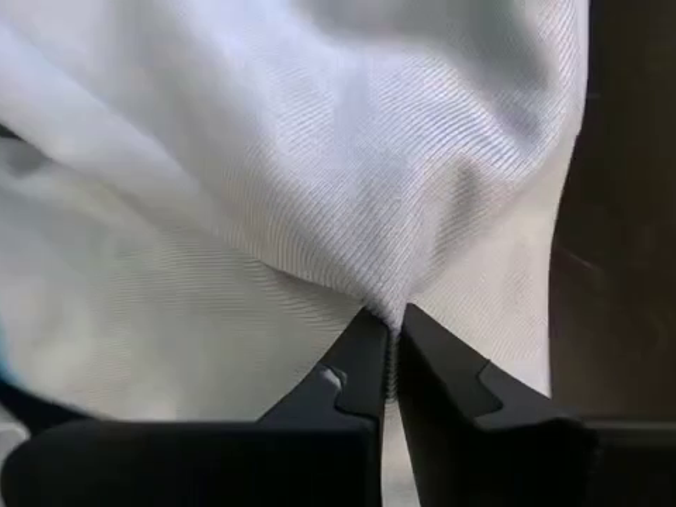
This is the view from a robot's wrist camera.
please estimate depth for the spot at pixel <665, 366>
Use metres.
0.179
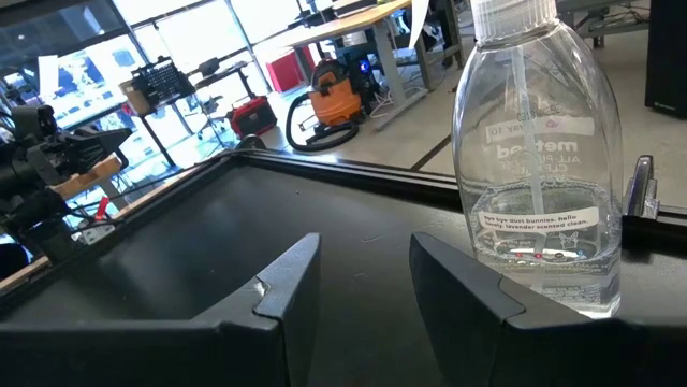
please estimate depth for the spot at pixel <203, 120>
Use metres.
3.871
